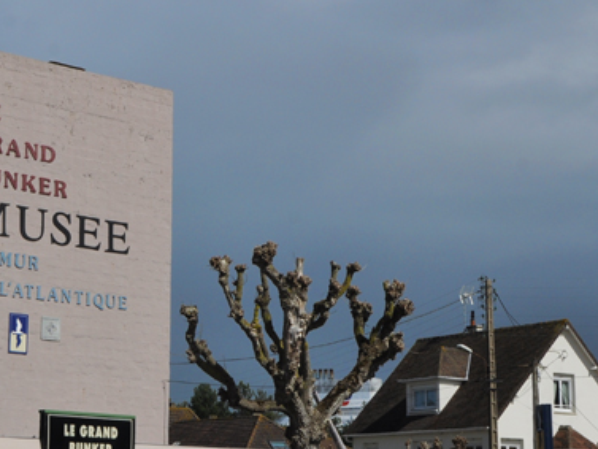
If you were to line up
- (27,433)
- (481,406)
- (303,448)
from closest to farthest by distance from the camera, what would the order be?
(303,448) < (27,433) < (481,406)

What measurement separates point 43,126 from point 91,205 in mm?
3514

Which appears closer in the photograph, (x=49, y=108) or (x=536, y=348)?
(x=49, y=108)

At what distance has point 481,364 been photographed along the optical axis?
60.3 meters

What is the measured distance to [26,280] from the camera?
42.6 meters

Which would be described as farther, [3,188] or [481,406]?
[481,406]

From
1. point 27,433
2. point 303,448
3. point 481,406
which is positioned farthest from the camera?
point 481,406

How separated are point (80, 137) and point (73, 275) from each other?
543 centimetres

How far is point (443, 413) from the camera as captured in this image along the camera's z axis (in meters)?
58.5

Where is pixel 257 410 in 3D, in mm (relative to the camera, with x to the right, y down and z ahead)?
(-573, 2585, 16448)

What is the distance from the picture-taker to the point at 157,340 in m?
46.4

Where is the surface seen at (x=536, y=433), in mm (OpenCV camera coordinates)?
(10081, 8922, 51251)

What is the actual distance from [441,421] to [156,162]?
20.2 metres

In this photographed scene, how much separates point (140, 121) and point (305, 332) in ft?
106

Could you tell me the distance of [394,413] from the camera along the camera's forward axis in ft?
201

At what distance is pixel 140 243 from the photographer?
46.4m

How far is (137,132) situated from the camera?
47.1 meters

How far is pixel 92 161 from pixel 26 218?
3.91m

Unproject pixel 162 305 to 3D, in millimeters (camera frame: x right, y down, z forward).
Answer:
(-5435, 3225, 46957)

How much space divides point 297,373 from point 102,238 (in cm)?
3045

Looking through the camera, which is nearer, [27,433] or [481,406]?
[27,433]

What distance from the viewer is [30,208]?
43.2 metres

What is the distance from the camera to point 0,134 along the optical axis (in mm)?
43170
